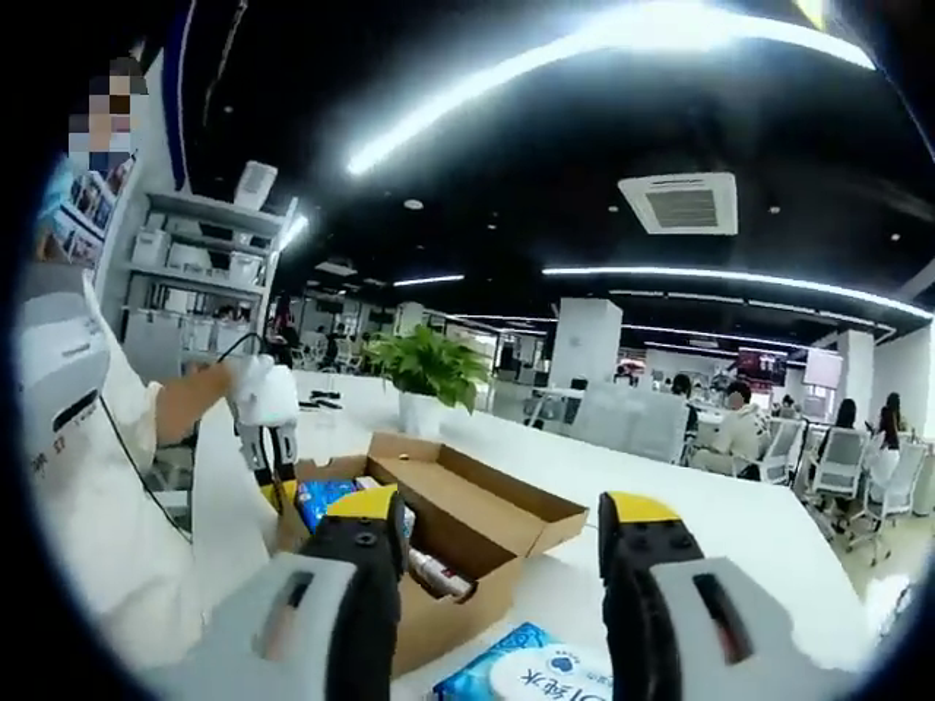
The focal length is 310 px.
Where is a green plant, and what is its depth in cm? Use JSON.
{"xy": [424, 364], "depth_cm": 86.0}
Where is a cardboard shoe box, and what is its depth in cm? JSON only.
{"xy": [482, 519], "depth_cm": 32.0}
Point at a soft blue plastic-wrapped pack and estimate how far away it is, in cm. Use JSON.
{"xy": [313, 495], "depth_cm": 31.0}
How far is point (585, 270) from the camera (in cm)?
404.2
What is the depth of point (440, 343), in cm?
89.1
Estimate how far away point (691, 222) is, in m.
2.081
